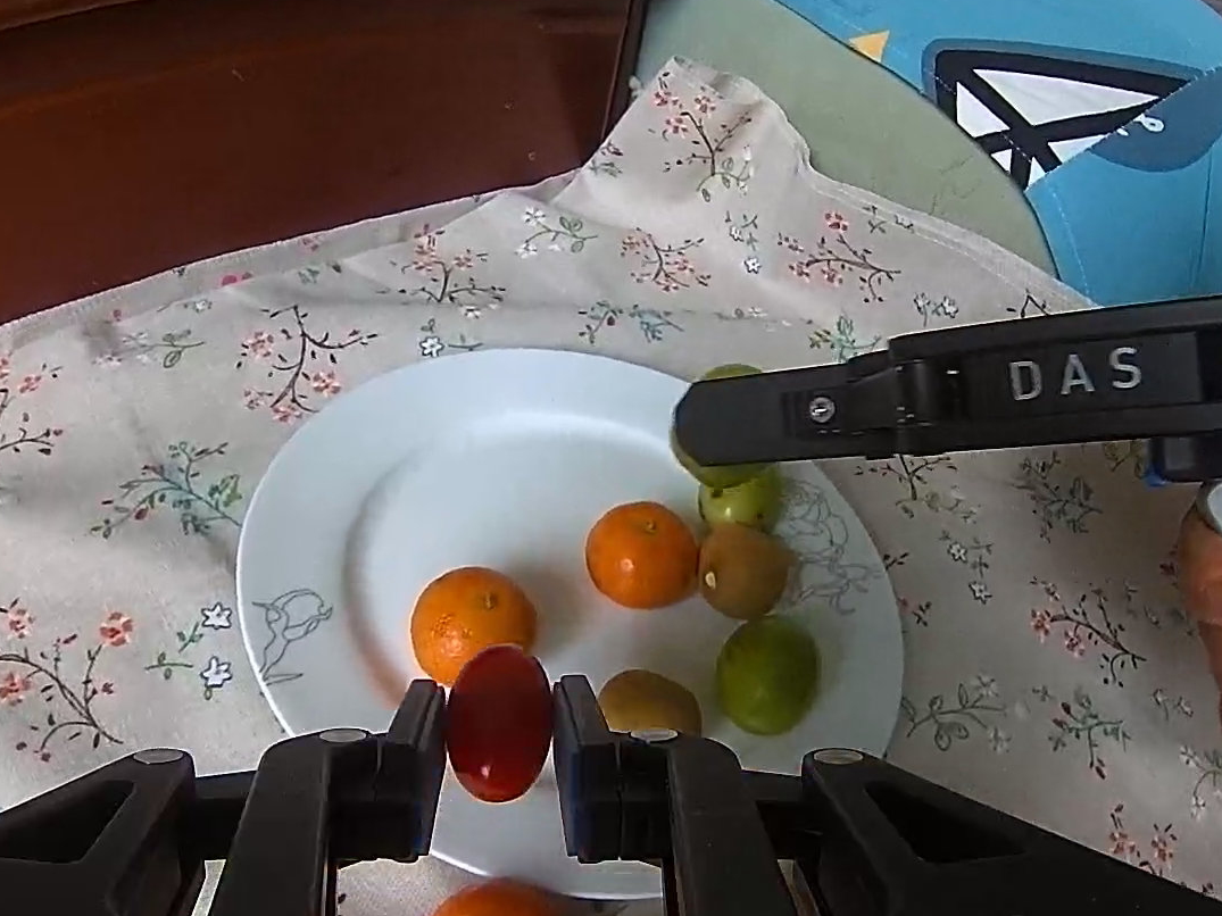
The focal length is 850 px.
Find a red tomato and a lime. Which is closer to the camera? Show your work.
Red tomato: at (499, 722), depth ≈ 13.9 cm
Lime: at (765, 673), depth ≈ 21.2 cm
Comparison: 13.9 < 21.2
Closer to the camera: red tomato
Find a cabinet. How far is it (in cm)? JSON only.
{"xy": [106, 107], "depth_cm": 25.7}
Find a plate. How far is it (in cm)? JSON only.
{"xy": [323, 507], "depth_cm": 25.4}
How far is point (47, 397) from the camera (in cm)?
27.4
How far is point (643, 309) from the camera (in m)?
0.376
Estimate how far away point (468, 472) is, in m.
0.281
